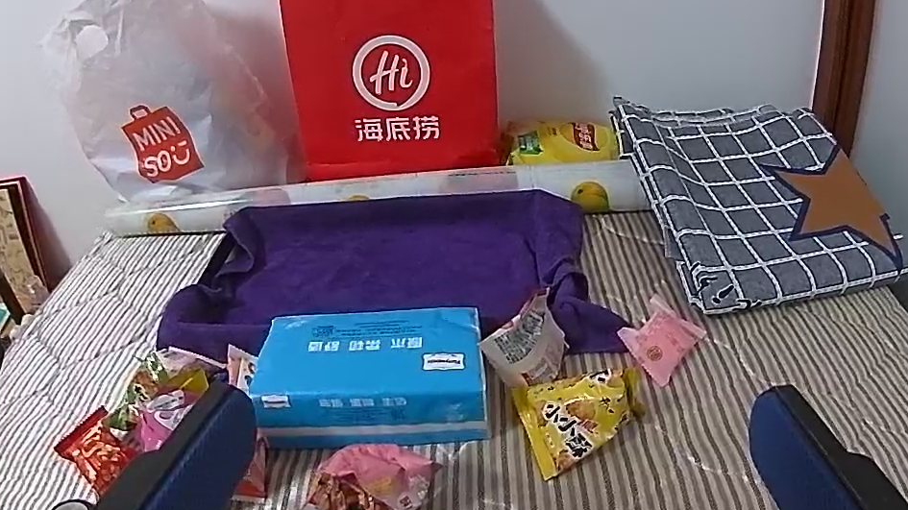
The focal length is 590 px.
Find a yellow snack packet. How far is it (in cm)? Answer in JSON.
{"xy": [570, 418], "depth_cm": 36.1}
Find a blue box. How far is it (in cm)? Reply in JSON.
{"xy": [334, 378], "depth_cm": 35.7}
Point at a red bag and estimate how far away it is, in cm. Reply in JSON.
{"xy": [388, 40], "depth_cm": 59.3}
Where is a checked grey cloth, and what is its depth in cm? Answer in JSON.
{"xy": [730, 218], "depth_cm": 55.7}
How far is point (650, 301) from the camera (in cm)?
51.2
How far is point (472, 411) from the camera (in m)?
0.362
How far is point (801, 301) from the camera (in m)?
0.498
